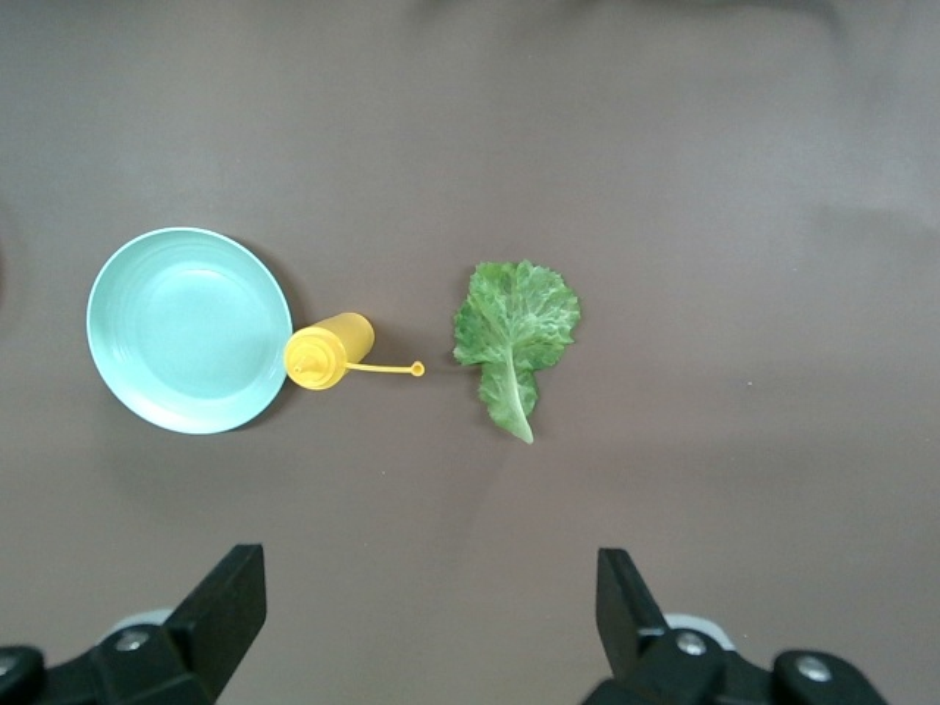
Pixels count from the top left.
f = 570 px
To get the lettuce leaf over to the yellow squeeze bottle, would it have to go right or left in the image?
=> left
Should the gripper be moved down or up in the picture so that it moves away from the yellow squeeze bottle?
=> down
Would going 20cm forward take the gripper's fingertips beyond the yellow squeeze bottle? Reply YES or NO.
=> NO
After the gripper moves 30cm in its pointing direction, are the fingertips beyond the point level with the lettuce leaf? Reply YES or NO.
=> NO
